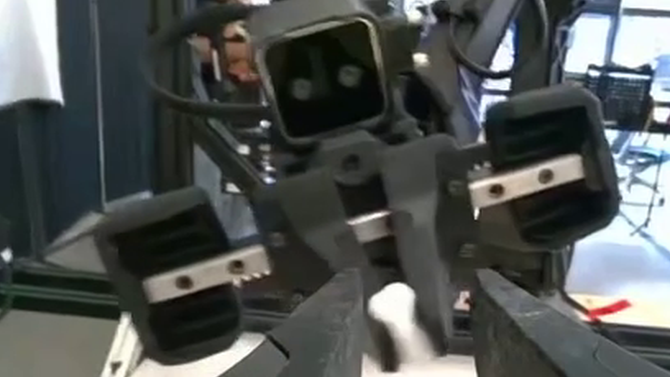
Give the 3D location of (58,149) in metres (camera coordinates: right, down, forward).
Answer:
(-1.464, -0.202, 2.965)

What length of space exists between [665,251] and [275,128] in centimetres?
381.0

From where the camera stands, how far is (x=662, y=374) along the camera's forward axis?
0.205ft

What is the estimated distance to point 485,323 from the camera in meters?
0.09

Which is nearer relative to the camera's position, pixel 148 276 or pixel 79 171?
pixel 148 276

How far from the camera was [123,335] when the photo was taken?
1.669ft

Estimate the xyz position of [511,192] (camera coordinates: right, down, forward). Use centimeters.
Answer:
(6.6, 0.2, 19.4)

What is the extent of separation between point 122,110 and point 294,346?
3.62m

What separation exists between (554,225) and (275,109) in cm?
11.8

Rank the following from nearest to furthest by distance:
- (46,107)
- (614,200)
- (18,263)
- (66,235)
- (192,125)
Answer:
1. (614,200)
2. (192,125)
3. (18,263)
4. (46,107)
5. (66,235)

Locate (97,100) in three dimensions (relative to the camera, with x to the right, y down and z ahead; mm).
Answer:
(-1352, -501, 3195)

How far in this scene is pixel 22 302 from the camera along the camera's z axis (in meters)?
0.63

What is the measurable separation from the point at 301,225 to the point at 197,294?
0.199 feet

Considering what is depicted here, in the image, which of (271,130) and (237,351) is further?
(237,351)

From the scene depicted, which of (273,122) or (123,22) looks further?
(123,22)

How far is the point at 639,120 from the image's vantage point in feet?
11.76

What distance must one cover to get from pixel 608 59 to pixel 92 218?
3645 mm

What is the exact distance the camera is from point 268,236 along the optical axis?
0.18 metres

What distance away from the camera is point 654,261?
10.256ft

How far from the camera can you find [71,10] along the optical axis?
2947 mm

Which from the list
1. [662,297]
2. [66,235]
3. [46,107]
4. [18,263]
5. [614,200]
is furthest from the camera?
[66,235]

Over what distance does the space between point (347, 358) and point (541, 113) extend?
144 mm

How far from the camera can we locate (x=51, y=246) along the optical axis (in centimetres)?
300.4
